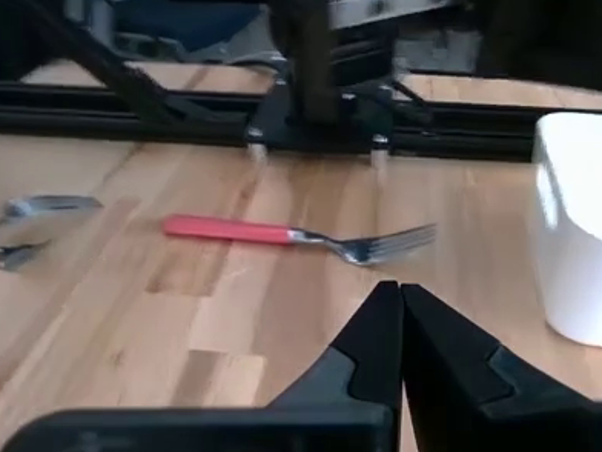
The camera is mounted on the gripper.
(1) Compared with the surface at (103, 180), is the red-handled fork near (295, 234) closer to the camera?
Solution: Yes.
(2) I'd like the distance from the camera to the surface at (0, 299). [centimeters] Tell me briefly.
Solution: The surface at (0, 299) is at a depth of 33.1cm.
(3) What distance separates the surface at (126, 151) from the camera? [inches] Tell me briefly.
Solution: The distance from the camera to the surface at (126, 151) is 18.3in.
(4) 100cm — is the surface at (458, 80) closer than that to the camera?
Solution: Yes.
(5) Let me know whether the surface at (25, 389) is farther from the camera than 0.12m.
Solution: Yes.
